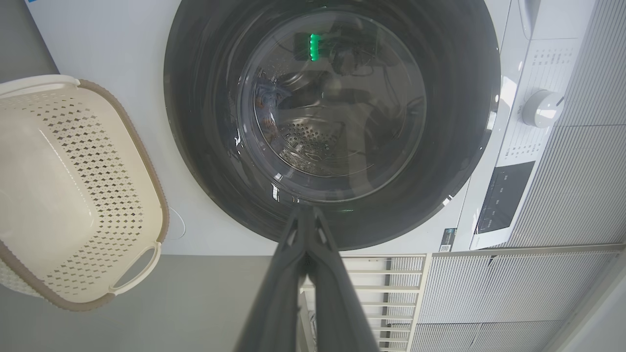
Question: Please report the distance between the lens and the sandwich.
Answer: No sandwich in view.

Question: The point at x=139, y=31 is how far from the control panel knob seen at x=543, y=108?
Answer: 620 millimetres.

